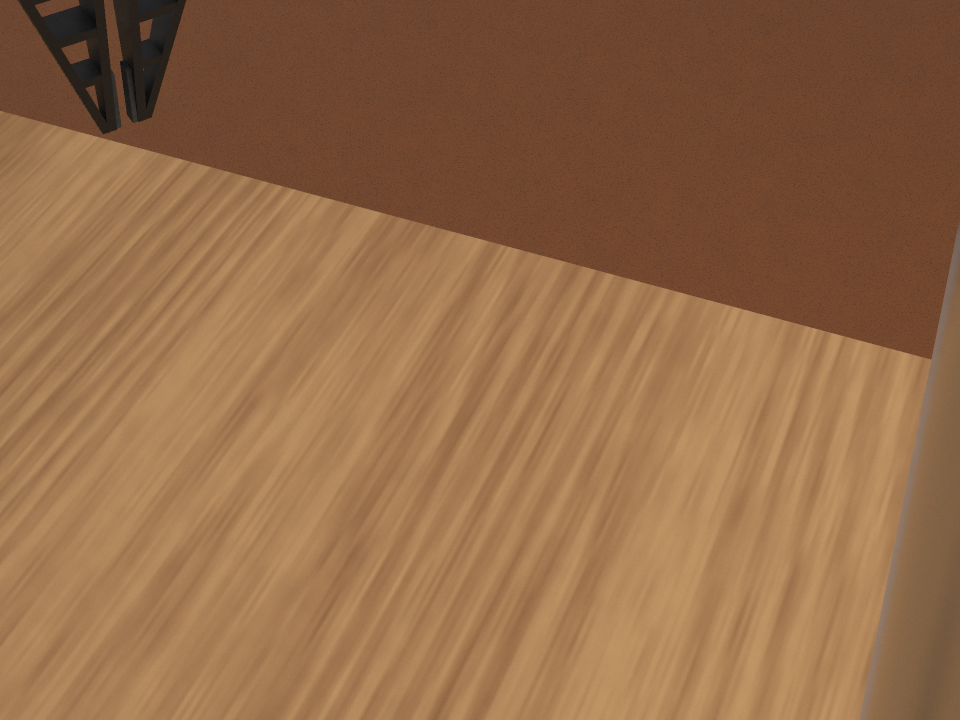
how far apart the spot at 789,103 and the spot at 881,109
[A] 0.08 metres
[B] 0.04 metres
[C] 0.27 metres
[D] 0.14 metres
[D]
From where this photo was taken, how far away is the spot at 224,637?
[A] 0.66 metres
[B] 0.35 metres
[A]
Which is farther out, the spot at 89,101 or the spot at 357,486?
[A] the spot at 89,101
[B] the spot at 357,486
[B]
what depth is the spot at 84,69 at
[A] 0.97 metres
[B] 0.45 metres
[B]
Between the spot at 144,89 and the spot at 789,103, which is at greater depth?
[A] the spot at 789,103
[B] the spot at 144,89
[A]
